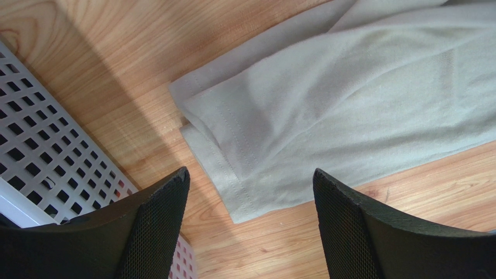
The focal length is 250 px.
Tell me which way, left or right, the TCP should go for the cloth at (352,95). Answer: right
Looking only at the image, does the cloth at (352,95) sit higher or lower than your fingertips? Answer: higher
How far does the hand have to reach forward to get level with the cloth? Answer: 76 mm
